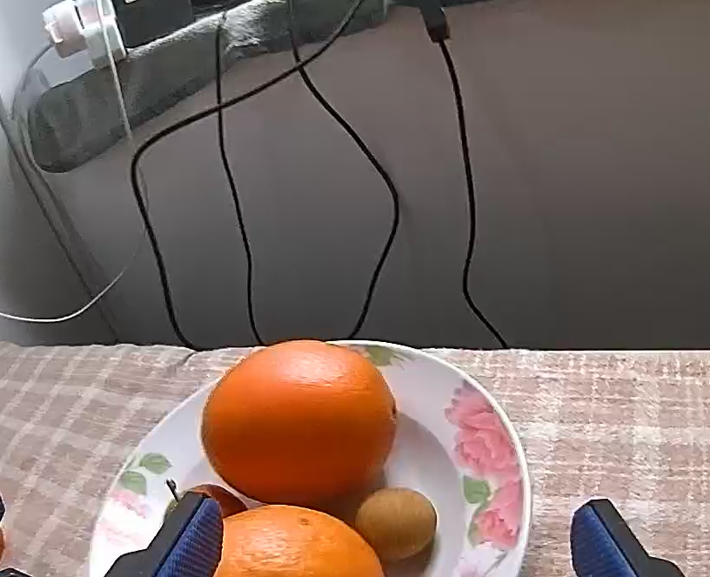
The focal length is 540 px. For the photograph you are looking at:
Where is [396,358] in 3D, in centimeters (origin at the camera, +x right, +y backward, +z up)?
(1.8, -23.5, -3.1)

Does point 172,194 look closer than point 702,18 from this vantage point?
No

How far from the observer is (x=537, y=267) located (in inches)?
15.10

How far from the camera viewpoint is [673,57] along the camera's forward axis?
0.261 metres

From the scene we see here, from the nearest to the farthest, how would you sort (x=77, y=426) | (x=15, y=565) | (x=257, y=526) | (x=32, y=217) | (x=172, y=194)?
(x=257, y=526), (x=15, y=565), (x=77, y=426), (x=172, y=194), (x=32, y=217)

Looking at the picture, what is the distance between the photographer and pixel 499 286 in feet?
1.335

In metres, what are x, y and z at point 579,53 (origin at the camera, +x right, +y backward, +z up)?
(0.132, -0.286, 0.149)

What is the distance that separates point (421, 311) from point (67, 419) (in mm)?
292

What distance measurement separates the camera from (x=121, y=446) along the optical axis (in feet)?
0.945

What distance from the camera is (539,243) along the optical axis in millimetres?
373

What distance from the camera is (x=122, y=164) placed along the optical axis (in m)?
0.472

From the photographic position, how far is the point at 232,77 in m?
0.374

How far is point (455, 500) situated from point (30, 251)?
57.3 centimetres

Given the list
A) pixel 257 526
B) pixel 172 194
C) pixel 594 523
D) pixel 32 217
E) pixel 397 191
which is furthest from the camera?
pixel 32 217

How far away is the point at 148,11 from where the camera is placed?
390 mm

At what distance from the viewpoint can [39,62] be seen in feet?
1.723

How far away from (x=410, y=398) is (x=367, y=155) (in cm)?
21.8

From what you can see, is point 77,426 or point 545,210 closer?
point 77,426

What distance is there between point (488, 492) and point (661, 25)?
0.917 ft

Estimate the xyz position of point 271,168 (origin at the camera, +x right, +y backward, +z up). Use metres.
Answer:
(-0.067, -0.421, 0.097)

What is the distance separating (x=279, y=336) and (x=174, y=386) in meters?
0.213

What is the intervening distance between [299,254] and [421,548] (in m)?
0.325

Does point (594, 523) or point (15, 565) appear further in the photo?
point (15, 565)
